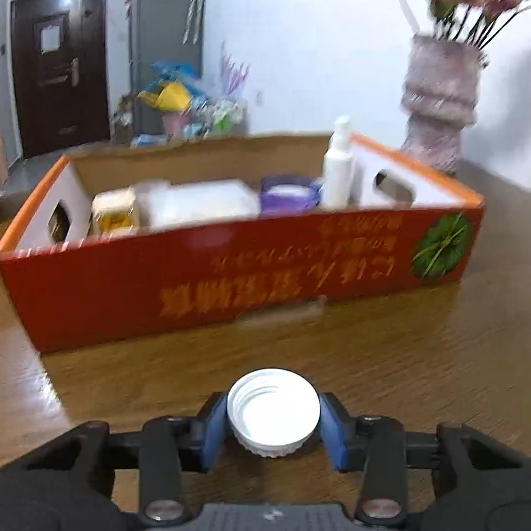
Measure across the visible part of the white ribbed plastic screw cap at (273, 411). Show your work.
True size ≈ 3.8 cm
Opposite edges: (273, 368), (273, 457)
Size in pixels = 457 - 368 = 89 px
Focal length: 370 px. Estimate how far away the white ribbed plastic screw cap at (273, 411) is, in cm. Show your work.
Distance from the camera = focal length * true size / size in pixels = 370 * 3.8 / 89 = 15.8 cm
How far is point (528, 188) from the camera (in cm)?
59.3
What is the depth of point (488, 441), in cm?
8.0
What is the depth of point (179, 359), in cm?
20.5
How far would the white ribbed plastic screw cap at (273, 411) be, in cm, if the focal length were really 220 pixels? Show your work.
Distance from the camera = focal length * true size / size in pixels = 220 * 3.8 / 89 = 9.4 cm
